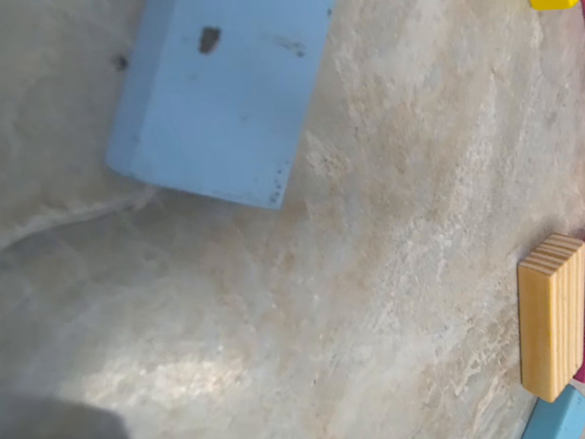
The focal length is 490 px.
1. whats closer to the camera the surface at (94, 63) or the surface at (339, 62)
Should be the surface at (94, 63).
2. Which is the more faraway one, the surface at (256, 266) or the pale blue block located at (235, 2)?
Looks like the surface at (256, 266).
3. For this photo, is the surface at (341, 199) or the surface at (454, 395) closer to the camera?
The surface at (341, 199) is nearer the lens.
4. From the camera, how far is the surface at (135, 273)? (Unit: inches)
3.8 inches or so.
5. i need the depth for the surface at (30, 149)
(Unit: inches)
Somewhere near 3.3 inches.
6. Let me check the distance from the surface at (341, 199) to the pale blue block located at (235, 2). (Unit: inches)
Somewhere around 2.1 inches.
